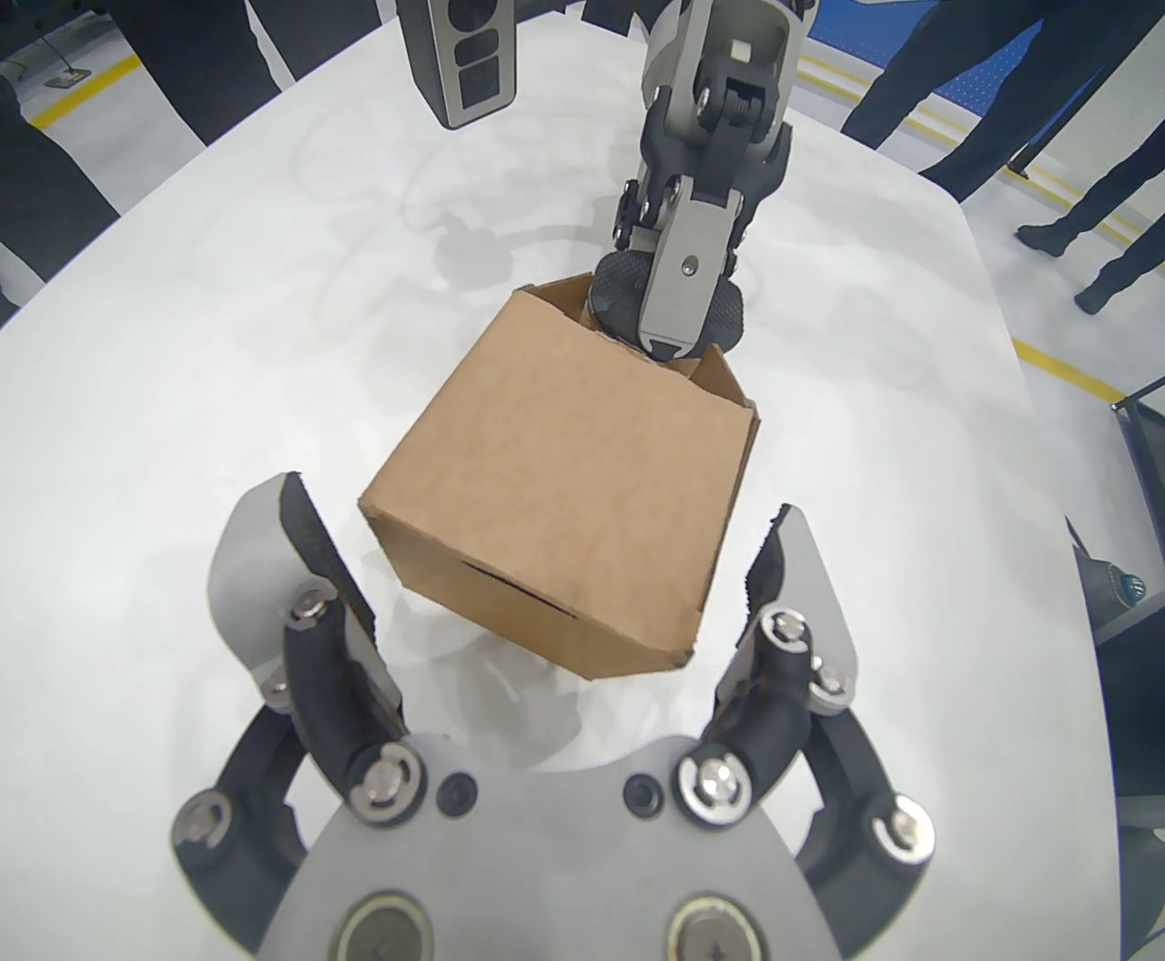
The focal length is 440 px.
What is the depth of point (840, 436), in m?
0.244
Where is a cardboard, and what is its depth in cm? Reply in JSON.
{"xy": [560, 495], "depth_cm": 10.3}
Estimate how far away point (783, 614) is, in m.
0.086
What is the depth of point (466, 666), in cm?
15.3
